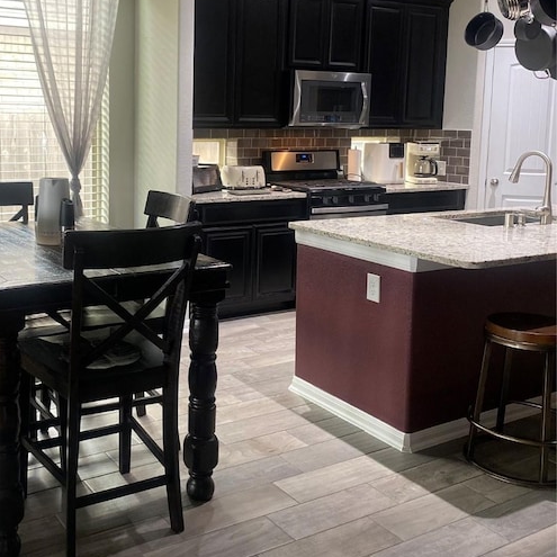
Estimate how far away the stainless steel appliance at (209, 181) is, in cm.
514.5
